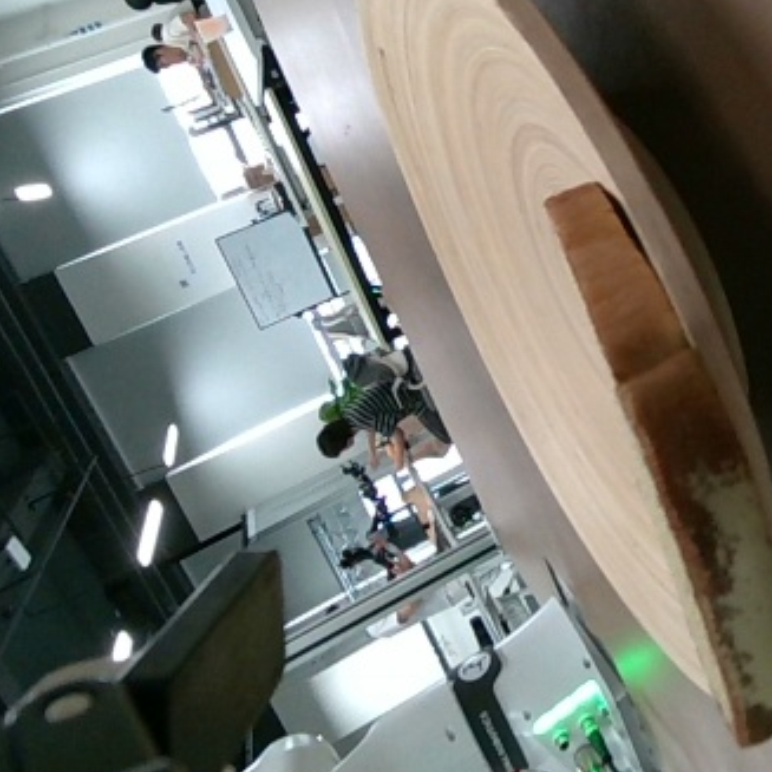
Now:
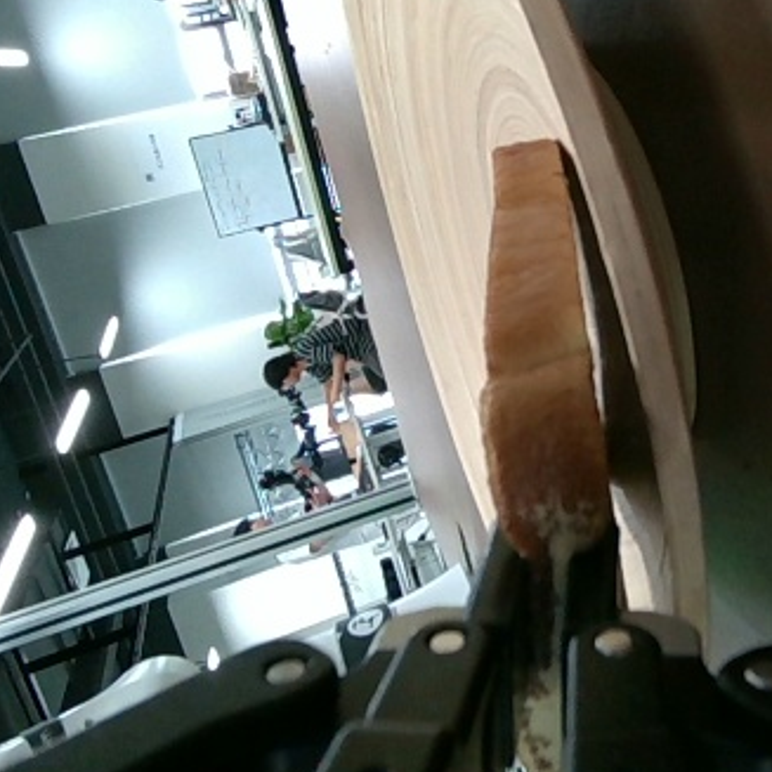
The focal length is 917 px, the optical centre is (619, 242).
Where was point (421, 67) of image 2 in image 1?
[454, 135]
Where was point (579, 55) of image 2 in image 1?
[603, 107]
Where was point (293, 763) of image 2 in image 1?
on the gripper
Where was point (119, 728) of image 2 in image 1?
on the gripper
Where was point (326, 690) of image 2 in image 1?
on the gripper
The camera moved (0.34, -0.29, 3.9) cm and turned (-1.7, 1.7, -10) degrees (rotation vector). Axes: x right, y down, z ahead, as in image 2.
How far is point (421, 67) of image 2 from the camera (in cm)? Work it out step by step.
In image 1: (454, 135)
Lens distortion: small
With the camera's turn undone = (454, 135) rotated by (1.7, -1.7, 10) degrees = (449, 77)
Disparity in x = 449 - 421 = 28 px
Pixels from centre = 449 - 619 = -170 px
Depth = (focal length × move right - pixels from centre × move ahead) / disparity = (917 × 0.34 - (-170) × 3.9) / 28 = (311.78 - (-663)) / 28 = 974.78 / 28 = 34.8 cm
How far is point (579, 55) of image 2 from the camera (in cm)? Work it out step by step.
In image 1: (603, 107)
Lens distortion: small
With the camera's turn undone = (603, 107) rotated by (1.7, -1.7, 10) degrees = (602, 76)
Disparity in x = 602 - 579 = 23 px
Pixels from centre = 602 - 619 = -17 px
Depth = (focal length × move right - pixels from centre × move ahead) / disparity = (917 × 0.34 - (-17) × 3.9) / 23 = (311.78 - (-66.3)) / 23 = 378.08 / 23 = 16.4 cm
